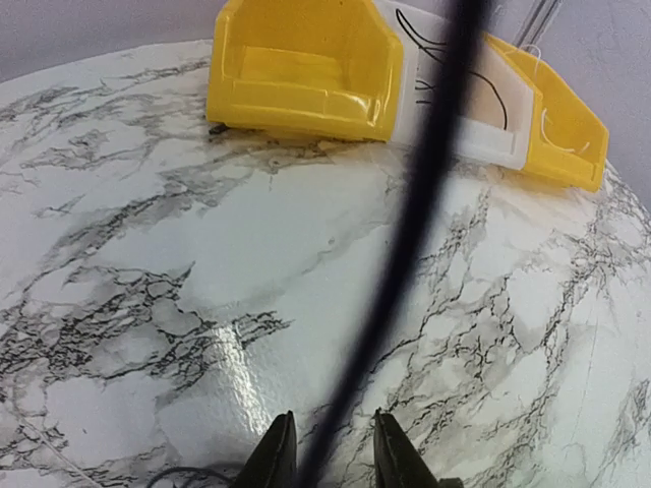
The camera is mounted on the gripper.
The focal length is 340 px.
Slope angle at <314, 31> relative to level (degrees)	89
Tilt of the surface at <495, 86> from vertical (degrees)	2
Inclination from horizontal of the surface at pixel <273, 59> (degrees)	2
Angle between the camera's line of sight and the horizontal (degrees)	53
